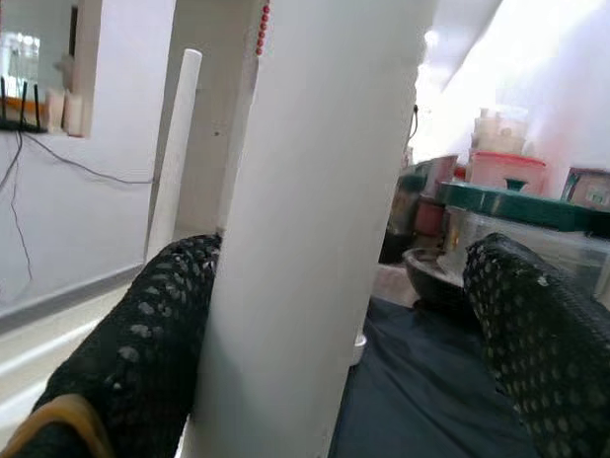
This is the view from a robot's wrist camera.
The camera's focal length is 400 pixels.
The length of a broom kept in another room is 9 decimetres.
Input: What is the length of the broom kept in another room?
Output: The broom is 9 decimetres long.
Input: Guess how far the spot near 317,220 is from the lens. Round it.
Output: About 6 cm
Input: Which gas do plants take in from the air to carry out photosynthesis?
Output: Plants take in carbon dioxide for photosynthesis.
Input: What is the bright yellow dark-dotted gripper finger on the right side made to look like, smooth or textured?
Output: The gripper finger on the right is black rather than bright yellow, and its surface looks textured.
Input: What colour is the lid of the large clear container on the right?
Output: The lid of the large clear container is dark green.
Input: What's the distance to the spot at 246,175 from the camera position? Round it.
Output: About 7 cm
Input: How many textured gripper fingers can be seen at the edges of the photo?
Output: Two gripper fingers
